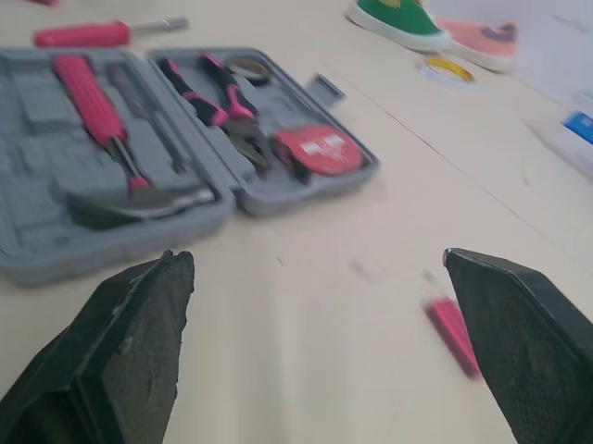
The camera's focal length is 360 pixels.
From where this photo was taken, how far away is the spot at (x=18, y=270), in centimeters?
Roughly 15.7 centimeters from the viewpoint.
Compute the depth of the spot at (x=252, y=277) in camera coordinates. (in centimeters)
20.3 centimeters or so.
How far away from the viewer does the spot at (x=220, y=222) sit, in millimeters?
208 millimeters from the camera.
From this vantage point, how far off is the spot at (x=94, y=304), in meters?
Roughly 0.065 meters from the viewpoint.
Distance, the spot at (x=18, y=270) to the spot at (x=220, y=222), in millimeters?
I'd say 95 millimeters.
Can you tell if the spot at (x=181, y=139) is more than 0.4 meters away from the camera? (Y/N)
N
